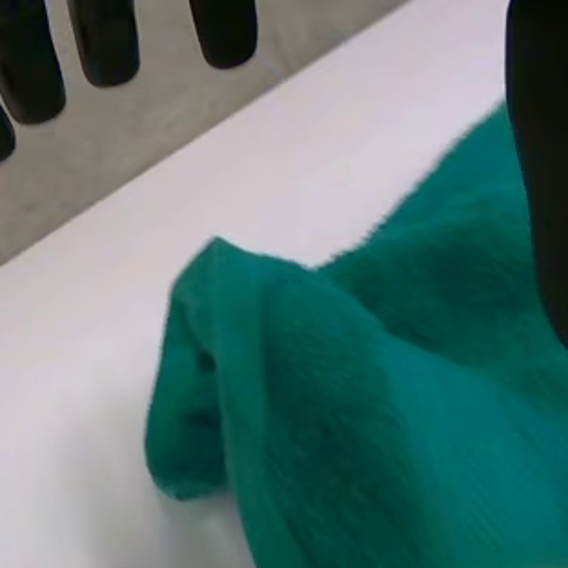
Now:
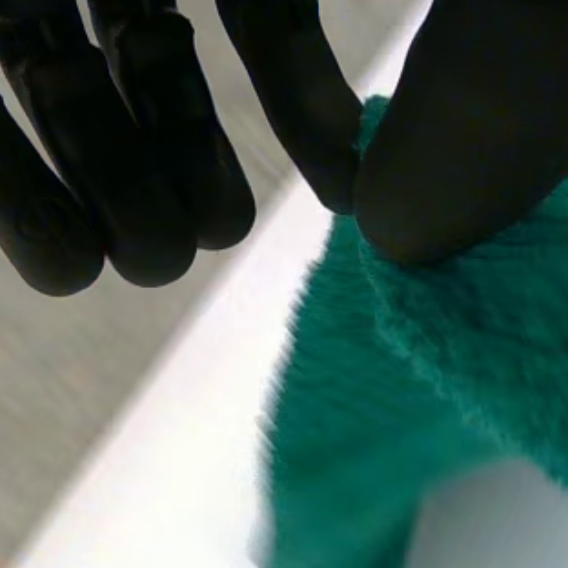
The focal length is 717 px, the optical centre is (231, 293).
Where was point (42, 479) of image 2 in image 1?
out of view
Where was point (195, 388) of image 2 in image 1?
[112, 241]
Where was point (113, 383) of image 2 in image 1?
[29, 210]
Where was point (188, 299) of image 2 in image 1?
[145, 151]
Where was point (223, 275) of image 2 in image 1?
[192, 140]
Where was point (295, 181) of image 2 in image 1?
[309, 69]
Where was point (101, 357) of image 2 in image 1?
[24, 176]
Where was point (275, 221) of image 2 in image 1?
[271, 101]
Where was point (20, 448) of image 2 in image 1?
out of view
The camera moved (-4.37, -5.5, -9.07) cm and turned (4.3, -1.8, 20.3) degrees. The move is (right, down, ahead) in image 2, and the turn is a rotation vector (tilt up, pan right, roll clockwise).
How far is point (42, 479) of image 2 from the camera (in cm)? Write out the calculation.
In image 1: out of view, so can't triangulate
Depth ≈ 70.1 cm
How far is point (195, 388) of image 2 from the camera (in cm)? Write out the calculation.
In image 1: (112, 241)
Lens distortion: small
Without the rotation = (112, 241) rotated by (-4.3, 1.8, -20.3) degrees = (133, 334)
Shift in x = 133 - 195 = -62 px
Pixels from centre = 133 - 231 = -98 px
Depth = (focal length × move right - pixels from centre × move ahead) / shift = (717 × (-4.37) - (-98) × (-9.07)) / (-62) = (-3133.29 - 888.86) / (-62) = -4022.15 / (-62) = 64.9 cm
